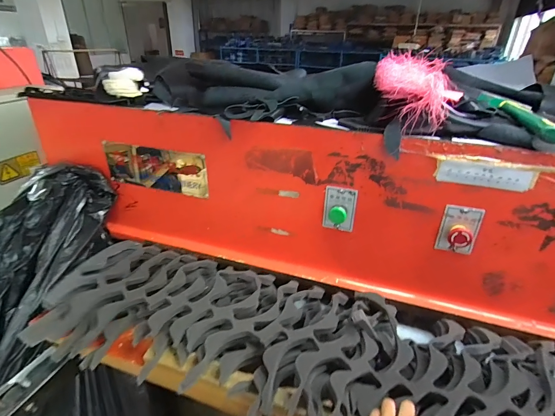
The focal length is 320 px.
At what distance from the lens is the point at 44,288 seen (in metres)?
0.71

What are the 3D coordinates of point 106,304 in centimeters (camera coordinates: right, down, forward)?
(-35.2, 19.9, 66.2)

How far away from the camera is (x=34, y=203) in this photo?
738 millimetres

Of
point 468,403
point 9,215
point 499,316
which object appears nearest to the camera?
point 468,403

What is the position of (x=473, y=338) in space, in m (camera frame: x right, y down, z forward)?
(0.373, 0.249, 0.612)

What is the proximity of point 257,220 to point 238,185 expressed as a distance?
0.09m

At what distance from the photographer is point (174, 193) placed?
0.78 metres

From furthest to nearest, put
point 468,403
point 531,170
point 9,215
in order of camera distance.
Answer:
point 9,215 > point 468,403 > point 531,170

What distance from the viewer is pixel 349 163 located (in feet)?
1.89

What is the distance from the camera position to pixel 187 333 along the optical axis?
57.8cm

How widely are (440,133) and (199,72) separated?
1.777 ft

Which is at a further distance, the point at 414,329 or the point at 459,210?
the point at 414,329

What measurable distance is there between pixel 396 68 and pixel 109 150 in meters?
0.66

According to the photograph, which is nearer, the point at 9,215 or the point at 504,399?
the point at 504,399

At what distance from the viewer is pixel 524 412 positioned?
47.4 cm

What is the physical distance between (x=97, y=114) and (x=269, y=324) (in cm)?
59.2

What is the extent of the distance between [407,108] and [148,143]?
55.0cm

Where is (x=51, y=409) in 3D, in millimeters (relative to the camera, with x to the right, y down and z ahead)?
(-575, 513, 820)

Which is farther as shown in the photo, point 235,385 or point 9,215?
point 9,215

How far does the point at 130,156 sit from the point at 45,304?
1.222 ft

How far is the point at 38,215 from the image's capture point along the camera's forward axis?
746 mm

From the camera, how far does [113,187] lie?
80.3 cm

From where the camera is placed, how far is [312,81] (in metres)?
0.65
